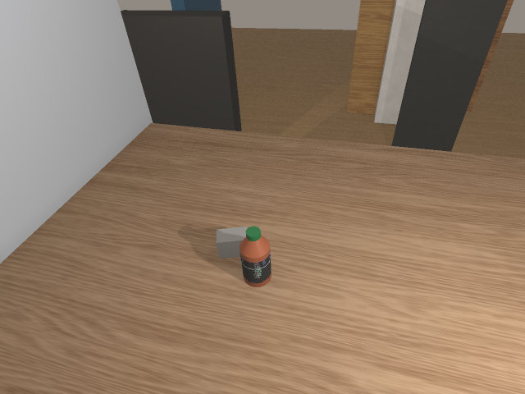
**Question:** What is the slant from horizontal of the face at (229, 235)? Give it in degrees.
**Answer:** 0 deg.

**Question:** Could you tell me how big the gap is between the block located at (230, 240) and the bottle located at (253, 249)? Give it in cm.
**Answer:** 2.8 centimeters.

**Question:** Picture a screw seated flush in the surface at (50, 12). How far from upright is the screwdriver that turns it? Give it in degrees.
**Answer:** 90 deg.

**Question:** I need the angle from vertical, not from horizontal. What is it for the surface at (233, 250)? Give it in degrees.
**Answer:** 0 deg.

